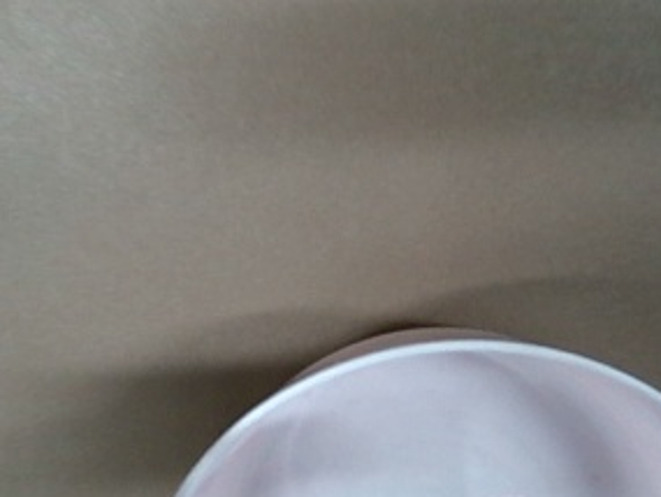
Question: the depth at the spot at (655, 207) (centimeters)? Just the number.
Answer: 19

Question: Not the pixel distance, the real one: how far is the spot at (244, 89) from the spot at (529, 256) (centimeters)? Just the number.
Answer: 7

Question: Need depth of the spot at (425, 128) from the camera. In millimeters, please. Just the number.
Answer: 189

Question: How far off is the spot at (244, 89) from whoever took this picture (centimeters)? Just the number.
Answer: 19

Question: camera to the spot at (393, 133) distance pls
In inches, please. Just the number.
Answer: 7

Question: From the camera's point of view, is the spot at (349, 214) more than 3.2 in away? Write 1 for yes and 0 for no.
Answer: 1

